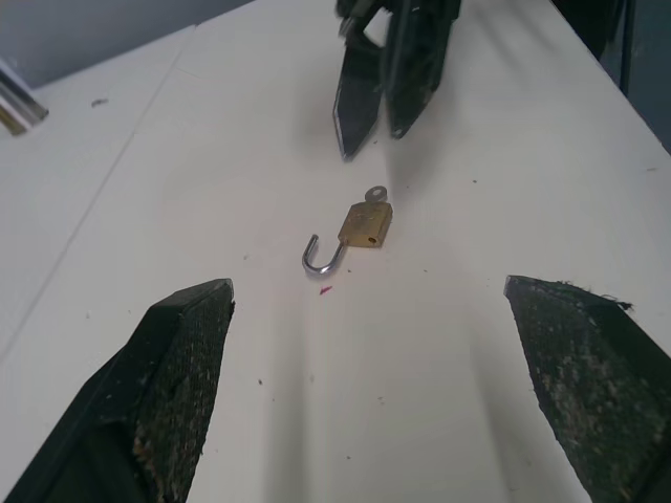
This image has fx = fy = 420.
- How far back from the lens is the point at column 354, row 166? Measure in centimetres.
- That's 24.1 centimetres.
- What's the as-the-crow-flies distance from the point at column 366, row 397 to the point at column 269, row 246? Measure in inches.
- My estimate is 4.1 inches.
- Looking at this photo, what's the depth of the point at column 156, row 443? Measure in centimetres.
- About 6.2 centimetres from the camera.
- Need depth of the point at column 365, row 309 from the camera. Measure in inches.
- Its depth is about 7.1 inches.
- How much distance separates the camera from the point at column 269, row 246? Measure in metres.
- Roughly 0.229 metres from the viewpoint.
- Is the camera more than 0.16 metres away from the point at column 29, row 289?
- yes
